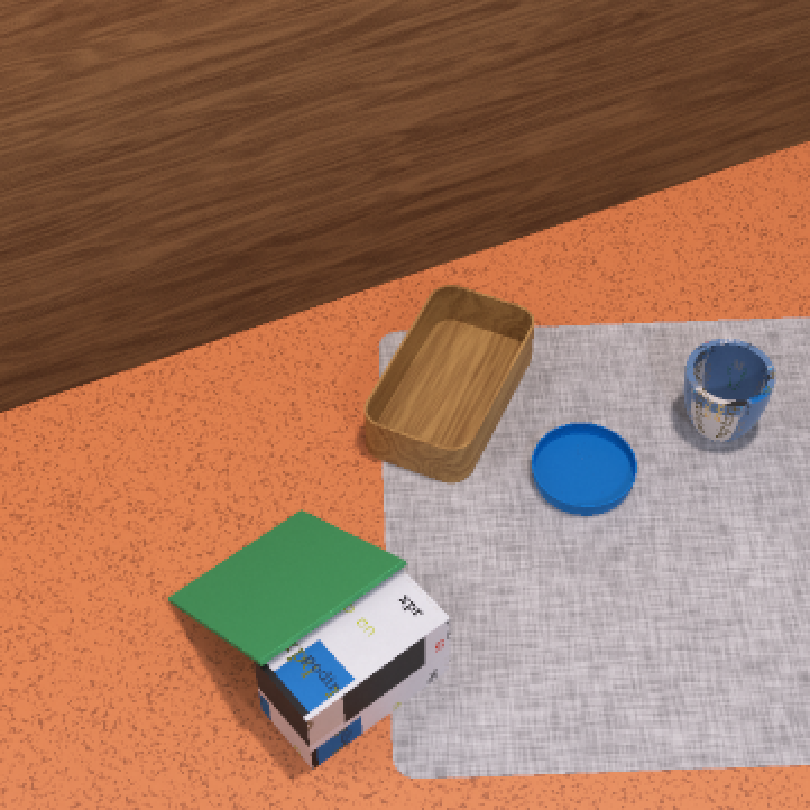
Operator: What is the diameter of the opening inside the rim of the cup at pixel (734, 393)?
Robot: 5.0 centimetres
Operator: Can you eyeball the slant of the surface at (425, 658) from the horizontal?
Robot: 90 degrees
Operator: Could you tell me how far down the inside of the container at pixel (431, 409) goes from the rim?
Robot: 3.5 centimetres
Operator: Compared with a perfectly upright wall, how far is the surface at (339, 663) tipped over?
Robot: 90 degrees
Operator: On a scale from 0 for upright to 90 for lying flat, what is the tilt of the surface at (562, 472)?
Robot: 90 degrees
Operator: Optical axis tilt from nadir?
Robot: 39 degrees
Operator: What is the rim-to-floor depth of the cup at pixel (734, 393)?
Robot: 5.0 centimetres
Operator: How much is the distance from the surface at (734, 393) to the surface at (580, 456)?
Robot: 12.0 centimetres
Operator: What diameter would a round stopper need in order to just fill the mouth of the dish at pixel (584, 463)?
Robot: 6.8 centimetres
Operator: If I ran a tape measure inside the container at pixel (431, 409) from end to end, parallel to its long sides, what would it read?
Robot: 13.5 centimetres
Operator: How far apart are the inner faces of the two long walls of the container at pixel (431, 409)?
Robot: 7.5 centimetres
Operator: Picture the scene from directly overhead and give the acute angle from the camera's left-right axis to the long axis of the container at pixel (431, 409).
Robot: 66 degrees
